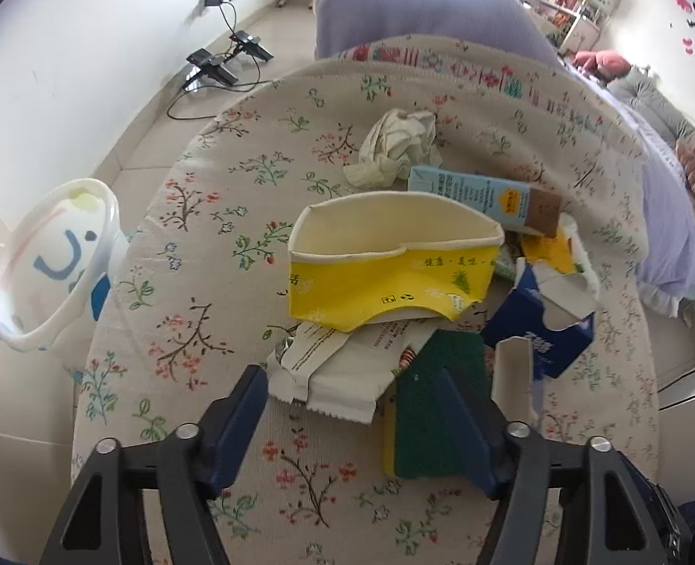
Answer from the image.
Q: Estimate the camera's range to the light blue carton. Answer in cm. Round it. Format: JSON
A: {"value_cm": 20}
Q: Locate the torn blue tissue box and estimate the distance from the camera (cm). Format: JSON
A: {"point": [543, 328], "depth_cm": 18}
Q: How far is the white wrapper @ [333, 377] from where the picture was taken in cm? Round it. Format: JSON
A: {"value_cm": 15}
